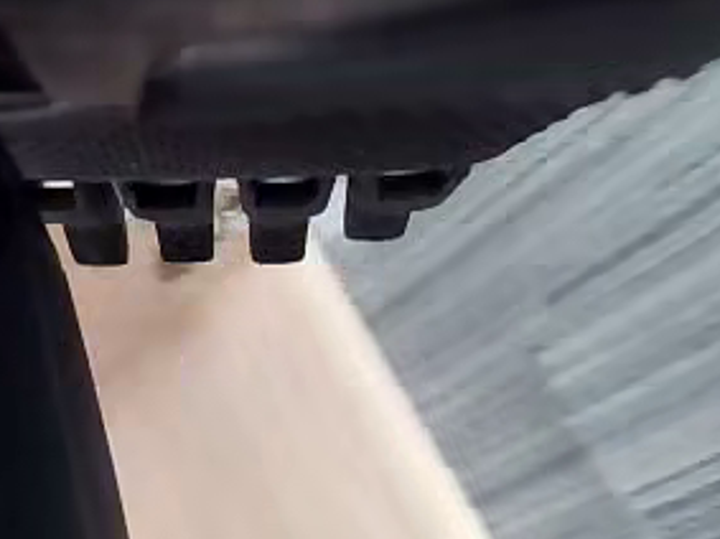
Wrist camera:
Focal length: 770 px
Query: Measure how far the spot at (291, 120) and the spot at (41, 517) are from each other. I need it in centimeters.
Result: 3.9
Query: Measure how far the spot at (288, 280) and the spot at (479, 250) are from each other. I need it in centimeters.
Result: 16.1
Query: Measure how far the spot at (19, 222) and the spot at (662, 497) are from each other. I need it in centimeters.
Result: 61.4
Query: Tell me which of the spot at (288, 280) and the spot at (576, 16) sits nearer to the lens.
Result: spot at (576, 16)
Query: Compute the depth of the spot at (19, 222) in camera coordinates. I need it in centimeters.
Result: 6.1
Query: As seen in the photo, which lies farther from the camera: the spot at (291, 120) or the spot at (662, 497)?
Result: spot at (662, 497)
